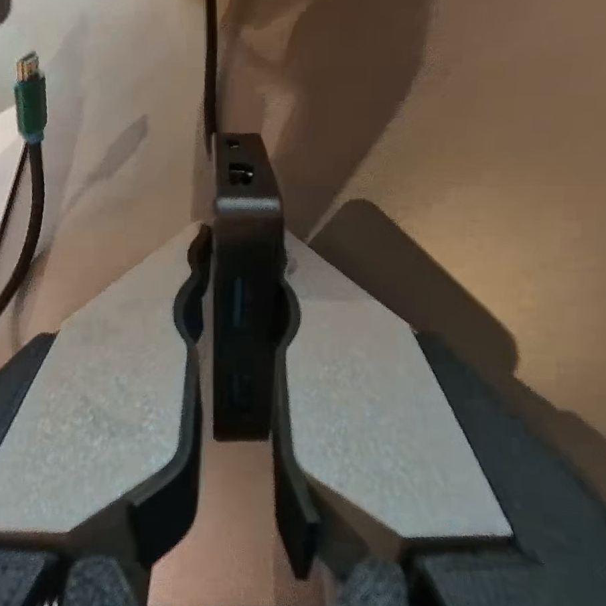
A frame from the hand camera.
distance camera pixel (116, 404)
79 mm

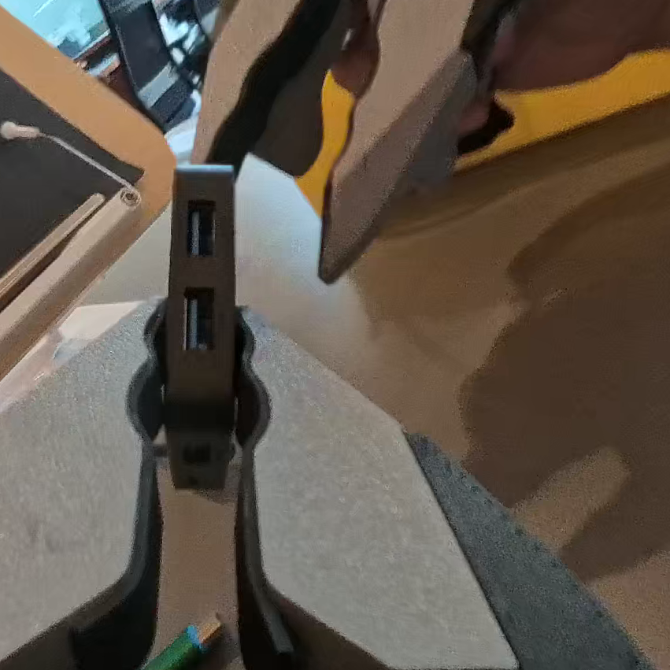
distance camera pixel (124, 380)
100 mm

